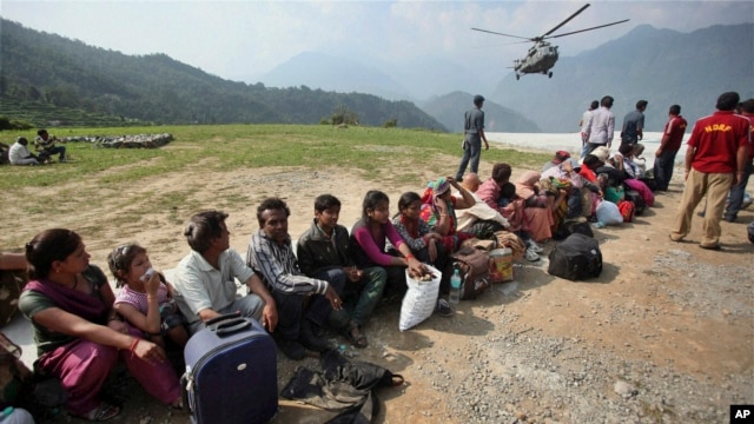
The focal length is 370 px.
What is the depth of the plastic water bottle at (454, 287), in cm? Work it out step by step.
Edges: (457, 267), (454, 304)
Actual size ~ 38.8 cm
Size in the image = sqrt((457 - 454)**2 + (304 - 267)**2) = 37 px
Depth = focal length * actual size / size in the image = 370 * 38.8 / 37 = 388.0 cm
